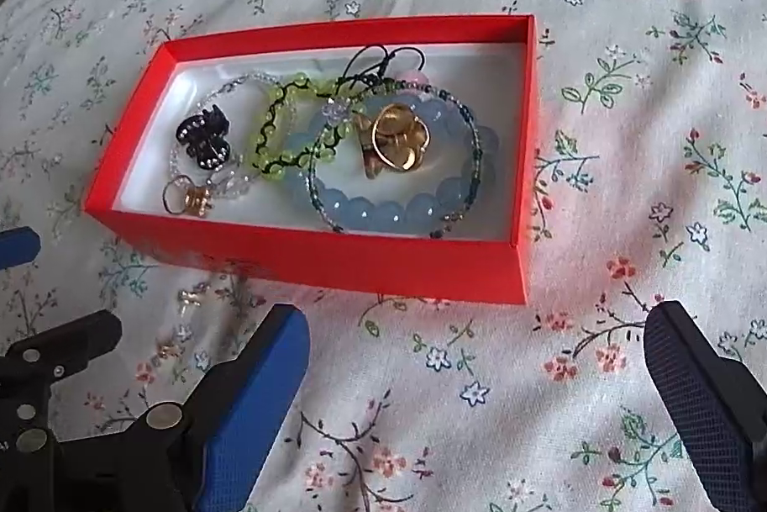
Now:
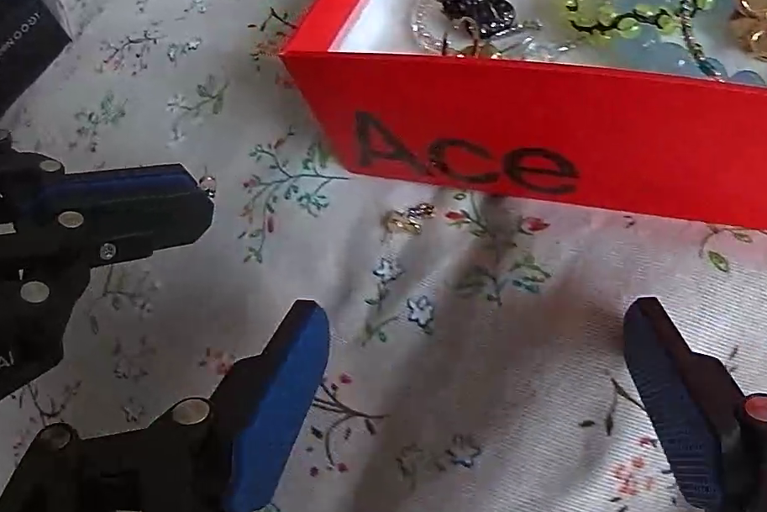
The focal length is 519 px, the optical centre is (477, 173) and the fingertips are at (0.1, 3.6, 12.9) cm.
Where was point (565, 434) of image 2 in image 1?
[277, 445]
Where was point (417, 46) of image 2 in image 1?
[169, 185]
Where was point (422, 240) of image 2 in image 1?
[202, 311]
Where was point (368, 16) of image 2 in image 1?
[144, 156]
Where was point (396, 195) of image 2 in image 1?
[187, 277]
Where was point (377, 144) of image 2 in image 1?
[160, 251]
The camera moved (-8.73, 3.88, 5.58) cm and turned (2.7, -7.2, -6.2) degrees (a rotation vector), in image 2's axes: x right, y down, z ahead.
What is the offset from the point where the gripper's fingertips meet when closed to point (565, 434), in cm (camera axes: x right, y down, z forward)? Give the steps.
In image 1: (277, 445)
Lens distortion: too large to triangulate
Estimated depth ≈ 11.3 cm
Right of the camera ≈ 2.1 cm
Down from the camera ≈ 6.3 cm
Offset = (right, down, depth) - fingertips = (2.1, 6.3, 11.3) - (0.1, 3.6, 12.9) = (2.0, 2.7, -1.6) cm
Between the fingers? no
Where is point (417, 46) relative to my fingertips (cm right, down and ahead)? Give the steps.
In image 1: (169, 185)
Lens distortion: too large to triangulate
Estimated depth ≈ 15.5 cm
Right of the camera ≈ -1.9 cm
Down from the camera ≈ -3.9 cm
Offset = (right, down, depth) - fingertips = (-1.9, -3.9, 15.5) - (0.1, 3.6, 12.9) = (-2.0, -7.5, 2.6) cm
Between the fingers? no
